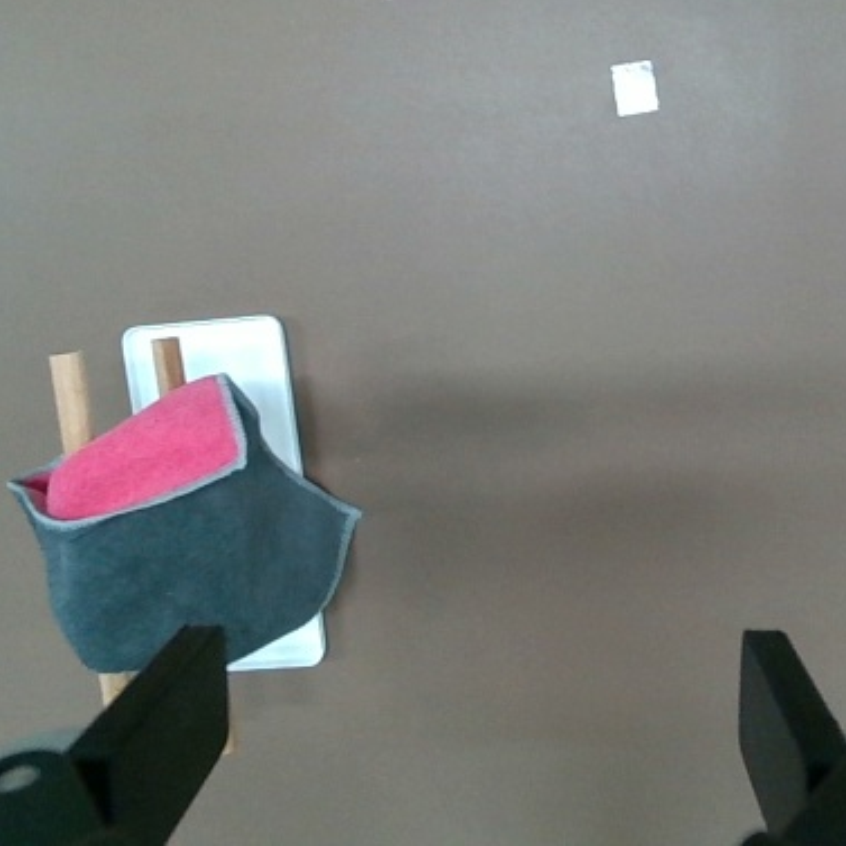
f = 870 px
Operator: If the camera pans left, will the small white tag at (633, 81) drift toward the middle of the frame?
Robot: no
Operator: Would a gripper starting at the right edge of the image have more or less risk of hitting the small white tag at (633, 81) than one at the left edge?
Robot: more
